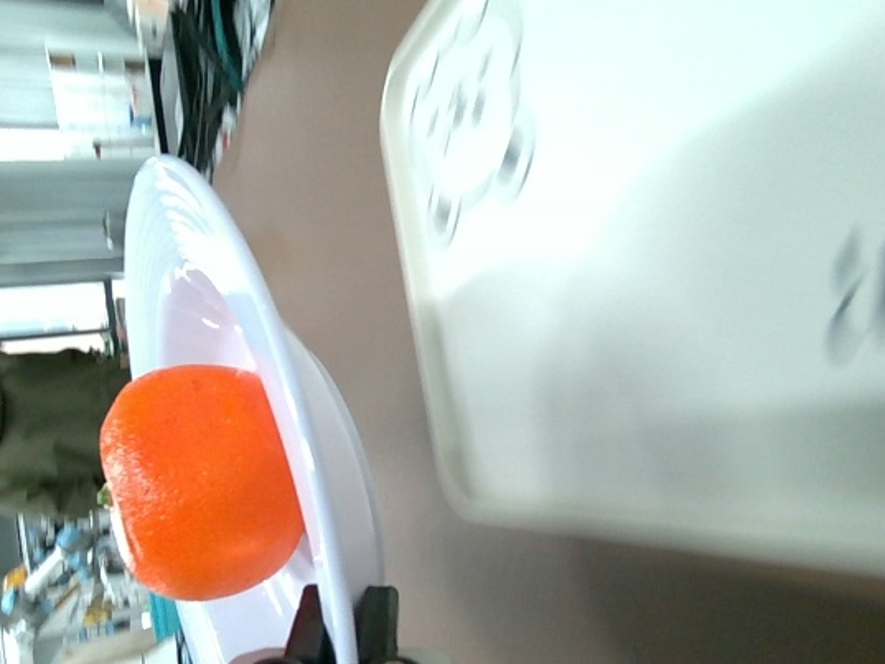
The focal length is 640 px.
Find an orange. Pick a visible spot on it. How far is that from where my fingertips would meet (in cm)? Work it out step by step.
Where the fingertips would meet: pixel (350, 618), depth ≈ 16.4 cm
Orange: pixel (196, 470), depth ≈ 16.4 cm
Ahead = object depth − fingertip depth = 16.4 − 16.4 = 0.0 cm
Right of the fingertips ≈ -4.0 cm
Down from the fingertips ≈ -3.8 cm
Total distance = √(ahead² + right² + down²) = √(0.0² + (-4.0)² + (-3.8)²) = 5.5 cm
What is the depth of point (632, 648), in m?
0.270
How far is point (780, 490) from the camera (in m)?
0.197
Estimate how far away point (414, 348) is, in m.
0.426
